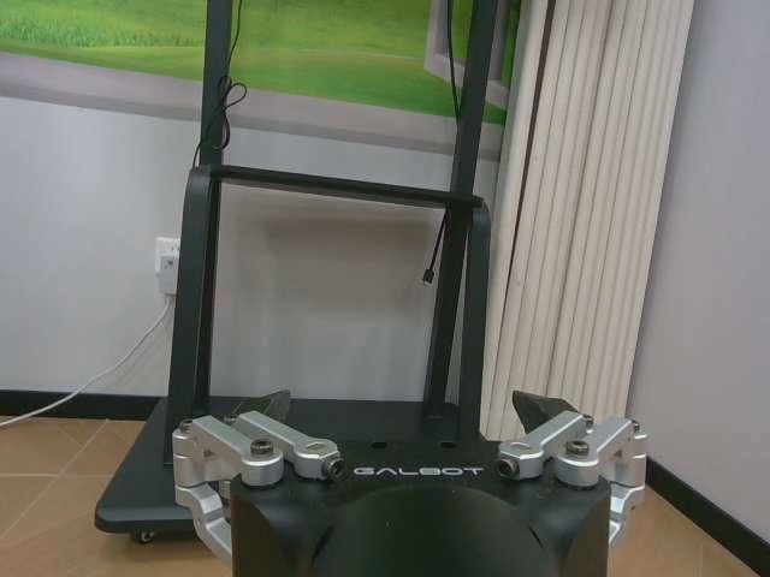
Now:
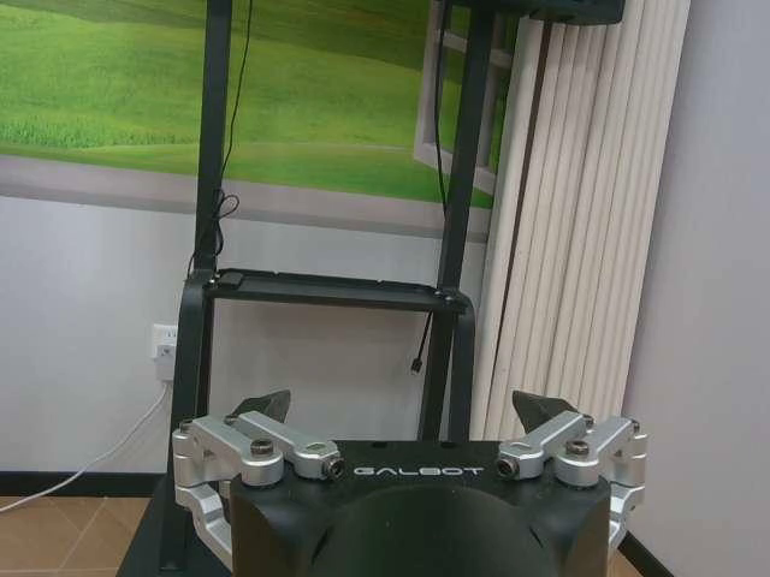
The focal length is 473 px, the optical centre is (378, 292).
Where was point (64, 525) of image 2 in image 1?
[64, 440]
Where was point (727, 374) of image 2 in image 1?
[753, 272]
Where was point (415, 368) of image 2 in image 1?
[427, 279]
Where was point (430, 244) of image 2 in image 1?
[441, 160]
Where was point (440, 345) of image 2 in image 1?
[453, 258]
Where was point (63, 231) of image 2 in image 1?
[63, 135]
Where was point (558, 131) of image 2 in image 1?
[575, 32]
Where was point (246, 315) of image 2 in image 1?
[251, 230]
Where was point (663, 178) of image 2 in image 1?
[682, 88]
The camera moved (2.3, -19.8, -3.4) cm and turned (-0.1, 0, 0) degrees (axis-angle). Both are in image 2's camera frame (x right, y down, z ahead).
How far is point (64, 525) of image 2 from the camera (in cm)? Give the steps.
Match in image 1: (64, 440)
Lens distortion: small
With the camera's turn undone = (64, 440) rotated by (0.1, 0, 0) degrees = (64, 439)
Disparity in y = 439 - 525 = -86 px
Pixels from centre = 439 - 292 = 147 px
Depth = (focal length * move down - pixels from centre * move ahead) / disparity = (473 * (-19.8) - 147 * (-3.4)) / (-86) = (-9365.4 - (-499.8)) / (-86) = -8865.6 / (-86) = 103.1 cm
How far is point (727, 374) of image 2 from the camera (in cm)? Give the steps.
Match in image 1: (753, 272)
Lens distortion: small
With the camera's turn undone = (753, 272) rotated by (0.1, 0, 0) degrees = (753, 271)
Disparity in y = 271 - 374 = -103 px
Pixels from centre = 271 - 292 = -21 px
Depth = (focal length * move down - pixels from centre * move ahead) / disparity = (473 * (-19.8) - (-21) * (-3.4)) / (-103) = (-9365.4 - 71.4) / (-103) = -9436.8 / (-103) = 91.6 cm
